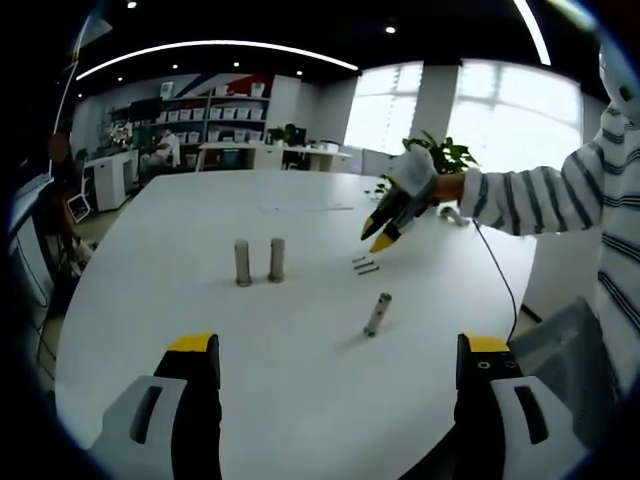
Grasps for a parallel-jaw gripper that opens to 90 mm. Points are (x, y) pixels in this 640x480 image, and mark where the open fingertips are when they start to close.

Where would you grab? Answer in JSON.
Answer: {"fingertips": [[228, 263], [256, 261]]}

